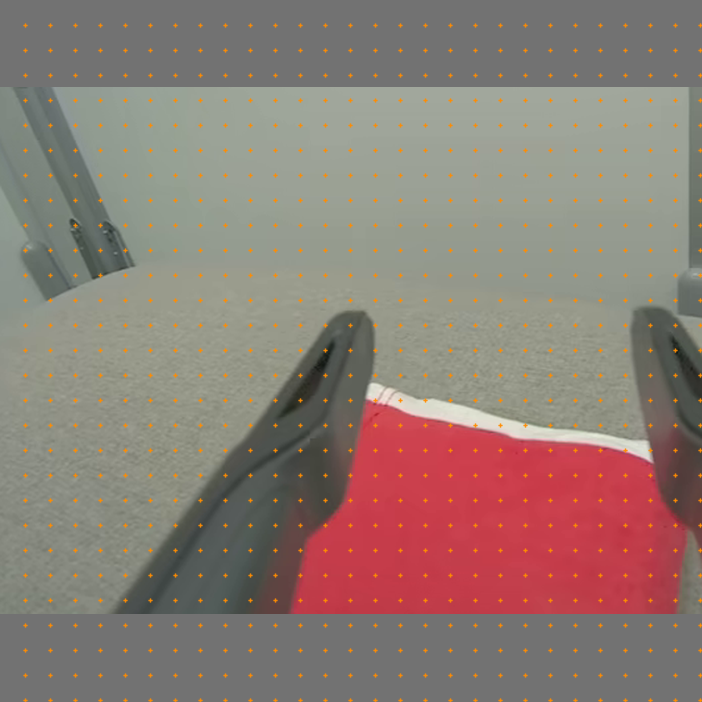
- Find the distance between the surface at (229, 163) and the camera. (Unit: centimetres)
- 96.1 cm.
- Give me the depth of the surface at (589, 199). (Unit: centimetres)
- 64.7 cm.
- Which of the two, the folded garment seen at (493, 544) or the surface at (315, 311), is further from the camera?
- The surface at (315, 311).
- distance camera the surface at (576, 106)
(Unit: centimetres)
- 59.9 cm.
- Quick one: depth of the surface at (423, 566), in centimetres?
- 22.5 cm.
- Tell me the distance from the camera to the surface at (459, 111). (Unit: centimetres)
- 68.4 cm.
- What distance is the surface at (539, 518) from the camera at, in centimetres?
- 22.2 cm.
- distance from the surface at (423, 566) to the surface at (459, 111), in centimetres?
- 57.2 cm.
